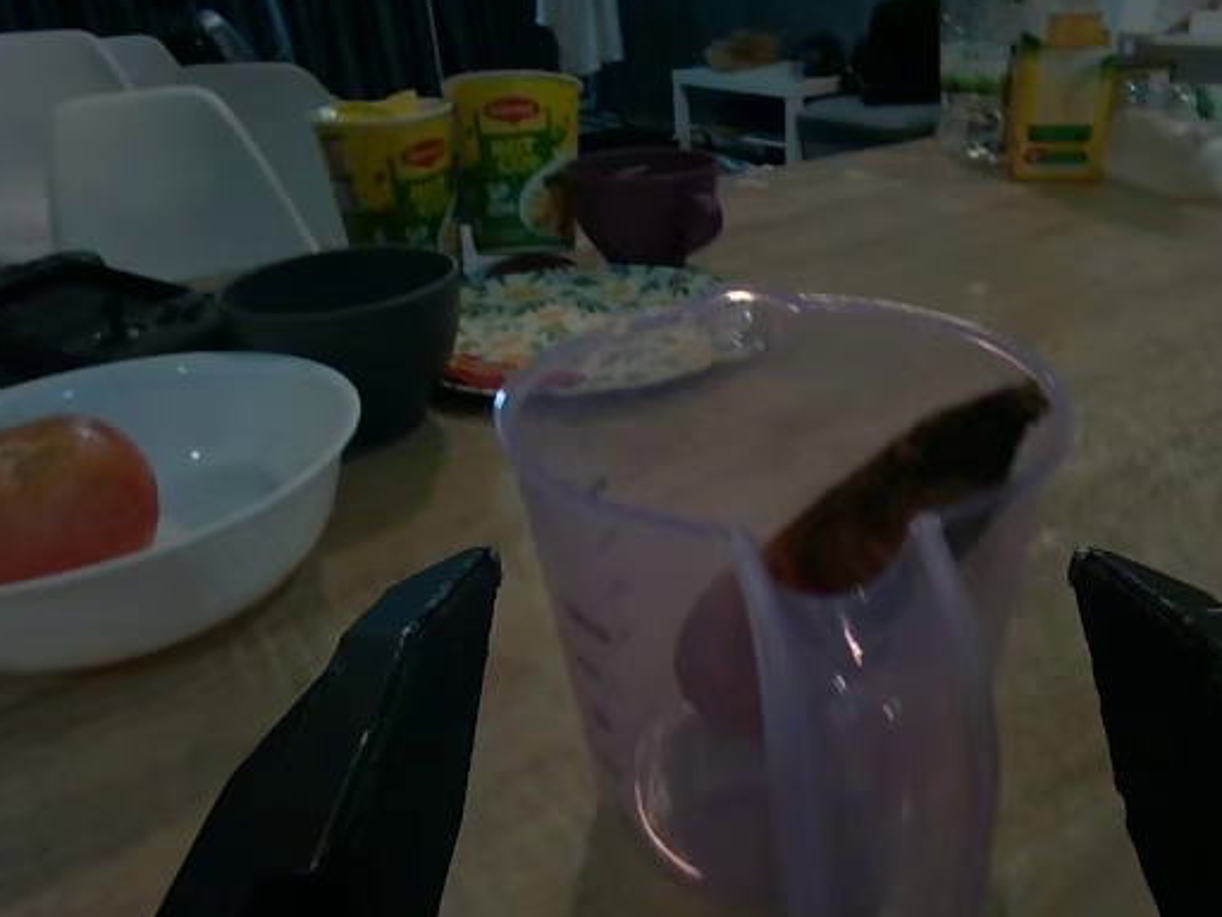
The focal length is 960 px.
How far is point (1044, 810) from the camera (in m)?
0.215
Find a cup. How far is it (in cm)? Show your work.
Pixel: (645, 201)
Endpoints: (576, 206), (719, 206)
Size in pixels = 719 - 576 = 143 px
Actual size ≈ 8.2 cm
Depth = focal length · actual size / size in pixels = 960 · 8.2 / 143 = 55.0 cm
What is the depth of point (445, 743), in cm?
8.7
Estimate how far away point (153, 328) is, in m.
0.420
